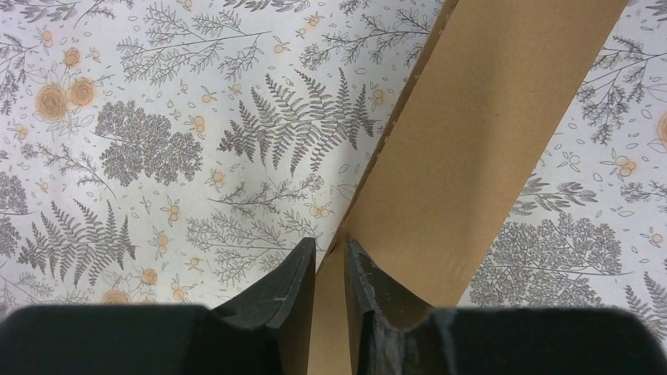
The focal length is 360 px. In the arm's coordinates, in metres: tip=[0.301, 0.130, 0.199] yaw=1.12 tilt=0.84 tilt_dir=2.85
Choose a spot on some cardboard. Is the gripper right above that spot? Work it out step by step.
Cardboard: at (517, 47)
Where the gripper would land: (330, 246)
Gap right in the image ≈ 0.074 m
Gap up in the image ≈ 0.078 m
Image right, in the arm's axes = (cos(yaw), sin(yaw)) = (cos(1.12), sin(1.12)) = (0.436, 0.900)
Image up, in the arm's axes = (-sin(yaw), cos(yaw)) = (-0.900, 0.436)
Move = gap right * image right + gap up * image up = 0.074 * (0.436, 0.900) + 0.078 * (-0.900, 0.436) = (-0.038, 0.101) m
Target = tip + move = (0.301, 0.130) + (-0.038, 0.101) = (0.263, 0.231) m
Distance to move = sqrt((-0.038)^2 + 0.101^2) = 0.108 m
Lined up (within 0.02 m)? 0.108 >= 0.02, so no
